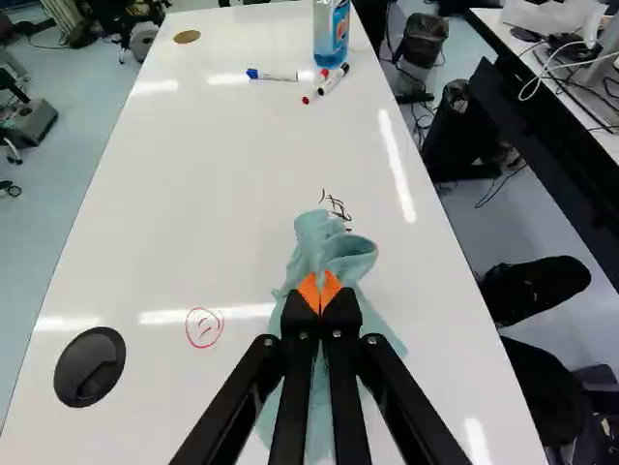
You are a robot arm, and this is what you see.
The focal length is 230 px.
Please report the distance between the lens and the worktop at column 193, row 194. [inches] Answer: about 15 in
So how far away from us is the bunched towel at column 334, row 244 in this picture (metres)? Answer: about 0.20 m
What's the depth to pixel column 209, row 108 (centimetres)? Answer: about 49 cm
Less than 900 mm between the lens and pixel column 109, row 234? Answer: yes
